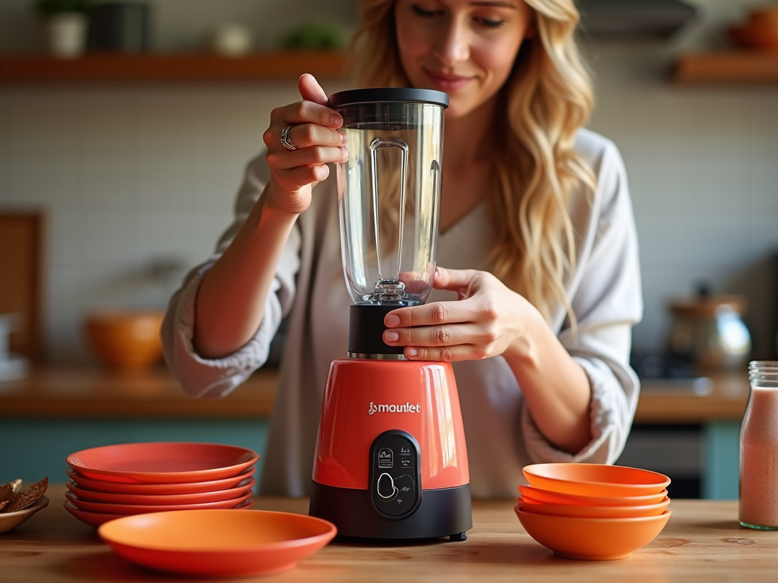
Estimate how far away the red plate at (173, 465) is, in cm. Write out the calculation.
Endpoints: (65, 460), (257, 460)
Physical span ~ 22.4 cm
Span in the image = 257 - 65 = 192 px
Focal length ~ 920 px
Distance from the camera = focal length * physical span / span in the image = 920 * 22.4 / 192 = 107.3 cm
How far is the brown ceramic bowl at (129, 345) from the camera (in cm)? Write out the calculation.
Endpoints: (88, 340), (160, 340)
Physical span ~ 21.0 cm
Span in the image = 160 - 88 = 72 px
Distance from the camera = focal length * physical span / span in the image = 920 * 21.0 / 72 = 268.3 cm
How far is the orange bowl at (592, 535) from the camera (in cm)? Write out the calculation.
Endpoints: (515, 513), (668, 519)
Physical span ~ 14.1 cm
Span in the image = sqrt((668 - 515)**2 + (519 - 513)**2) = 153 px
Distance from the camera = focal length * physical span / span in the image = 920 * 14.1 / 153 = 84.8 cm
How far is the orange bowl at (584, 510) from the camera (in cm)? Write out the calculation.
Endpoints: (519, 506), (667, 507)
Physical span ~ 13.6 cm
Span in the image = sqrt((667 - 519)**2 + (507 - 506)**2) = 148 px
Distance from the camera = focal length * physical span / span in the image = 920 * 13.6 / 148 = 84.5 cm
